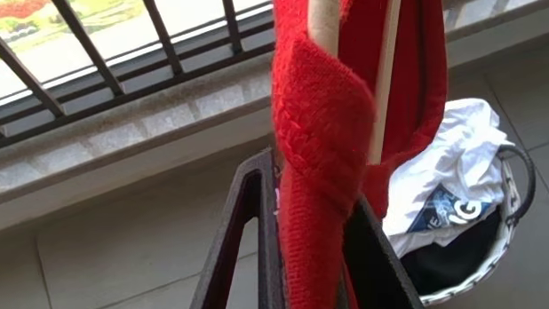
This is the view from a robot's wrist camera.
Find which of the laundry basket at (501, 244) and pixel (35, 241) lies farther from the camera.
pixel (35, 241)

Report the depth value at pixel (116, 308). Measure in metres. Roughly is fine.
1.36

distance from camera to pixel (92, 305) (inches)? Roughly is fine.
54

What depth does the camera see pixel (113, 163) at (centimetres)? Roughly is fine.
135

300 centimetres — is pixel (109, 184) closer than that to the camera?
Yes.

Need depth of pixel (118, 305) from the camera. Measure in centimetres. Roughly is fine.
136

